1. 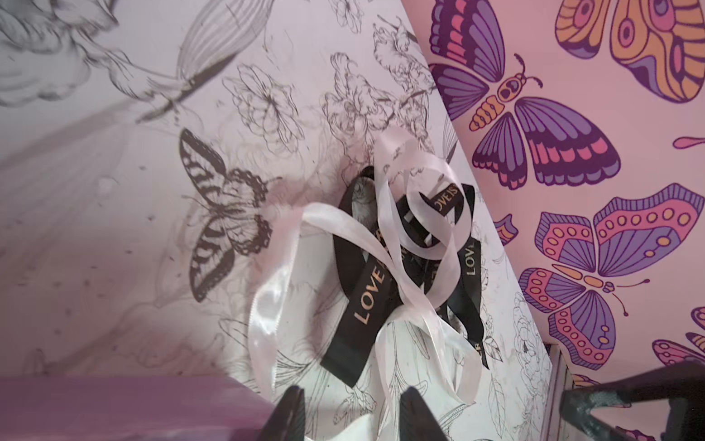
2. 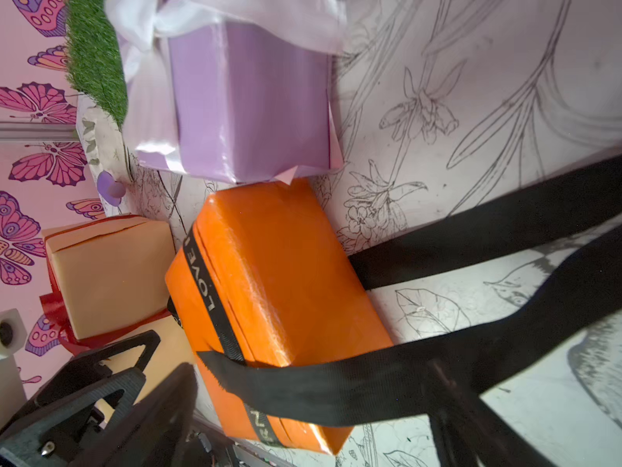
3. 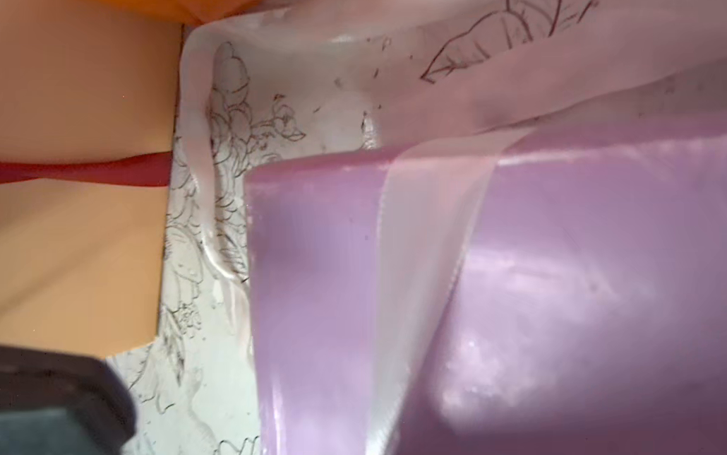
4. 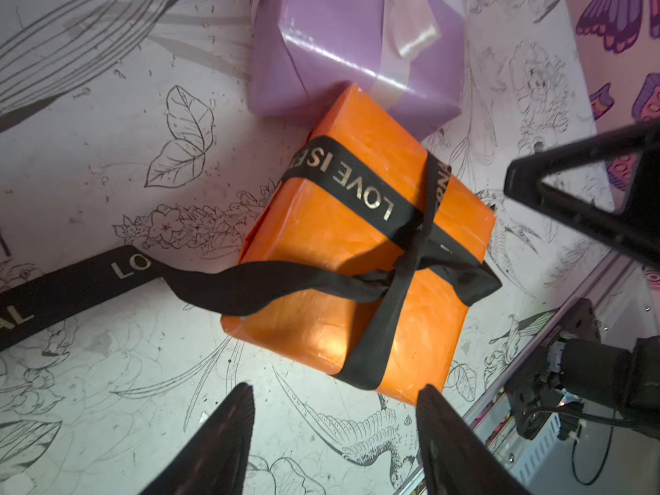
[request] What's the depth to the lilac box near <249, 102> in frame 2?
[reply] 12.3 cm
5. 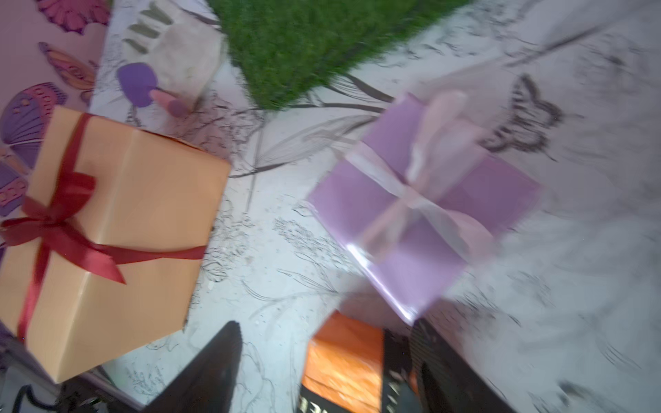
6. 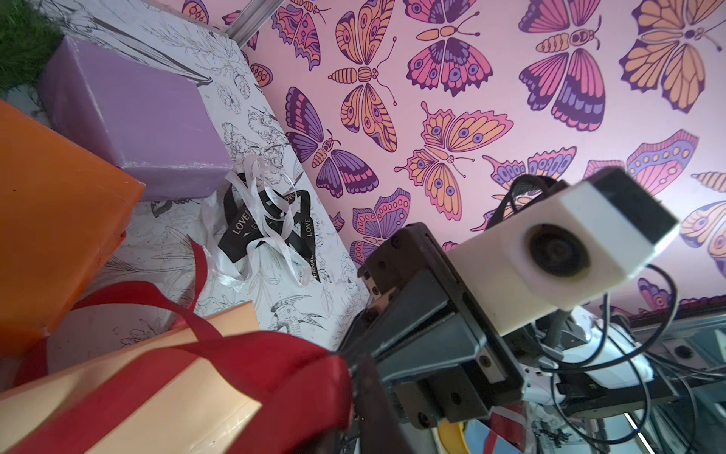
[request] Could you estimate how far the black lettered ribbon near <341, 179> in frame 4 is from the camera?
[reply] 14.2 cm
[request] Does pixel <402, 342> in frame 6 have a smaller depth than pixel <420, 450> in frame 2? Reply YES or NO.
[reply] YES
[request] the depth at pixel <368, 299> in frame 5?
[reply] 26.4 cm
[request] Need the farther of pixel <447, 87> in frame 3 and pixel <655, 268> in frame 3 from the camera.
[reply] pixel <447, 87> in frame 3
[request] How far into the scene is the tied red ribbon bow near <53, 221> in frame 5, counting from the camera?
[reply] 23.0 cm
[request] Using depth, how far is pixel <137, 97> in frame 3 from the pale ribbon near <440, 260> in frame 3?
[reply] 22.1 cm
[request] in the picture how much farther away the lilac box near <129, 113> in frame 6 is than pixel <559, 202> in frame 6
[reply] 16.3 cm
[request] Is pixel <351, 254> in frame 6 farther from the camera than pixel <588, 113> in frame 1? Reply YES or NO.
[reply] YES
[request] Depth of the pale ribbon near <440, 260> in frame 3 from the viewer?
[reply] 8.6 cm
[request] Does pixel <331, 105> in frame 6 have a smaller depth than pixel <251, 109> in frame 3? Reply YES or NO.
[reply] NO
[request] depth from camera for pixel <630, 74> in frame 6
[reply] 45.9 cm
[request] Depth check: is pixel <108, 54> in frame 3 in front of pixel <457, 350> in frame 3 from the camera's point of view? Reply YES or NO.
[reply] NO
